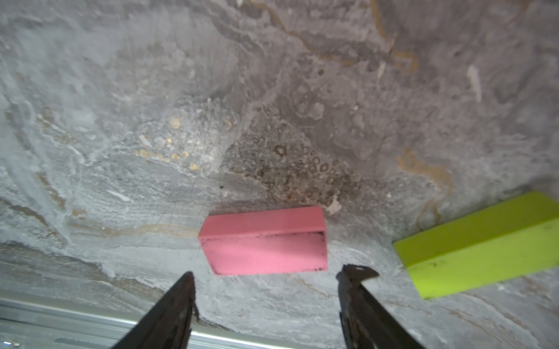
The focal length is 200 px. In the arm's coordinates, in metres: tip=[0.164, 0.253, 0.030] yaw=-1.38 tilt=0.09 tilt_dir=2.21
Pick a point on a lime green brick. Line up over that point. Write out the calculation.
Lime green brick: pixel (481, 248)
Where the gripper would land: (270, 274)
Offset right in the picture ~ 0.088 m
Offset up in the picture ~ 0.026 m
Picture right, in the arm's axes = (cos(yaw), sin(yaw)) = (cos(-1.38), sin(-1.38)) = (0.190, -0.982)
Picture up, in the arm's axes = (-sin(yaw), cos(yaw)) = (0.982, 0.190)
Move = offset right * picture right + offset up * picture up = 0.088 * (0.190, -0.982) + 0.026 * (0.982, 0.190) = (0.042, -0.081) m
New position = tip + move = (0.164, 0.253) + (0.042, -0.081) = (0.206, 0.172) m
Distance to move = sqrt(0.042**2 + (-0.081)**2) = 0.091 m
Lined up before the move (within 0.02 m)? 0.091 >= 0.02, so no
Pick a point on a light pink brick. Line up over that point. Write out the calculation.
Light pink brick: pixel (264, 241)
Where the gripper would land: (270, 274)
Offset right in the picture ~ -0.003 m
Offset up in the picture ~ 0.023 m
Picture right, in the arm's axes = (cos(yaw), sin(yaw)) = (cos(-1.38), sin(-1.38)) = (0.190, -0.982)
Picture up, in the arm's axes = (-sin(yaw), cos(yaw)) = (0.982, 0.190)
Move = offset right * picture right + offset up * picture up = -0.003 * (0.190, -0.982) + 0.023 * (0.982, 0.190) = (0.022, 0.007) m
New position = tip + move = (0.164, 0.253) + (0.022, 0.007) = (0.186, 0.260) m
Distance to move = sqrt(0.022**2 + 0.007**2) = 0.023 m
Lined up before the move (within 0.02 m)? 0.023 >= 0.02, so no
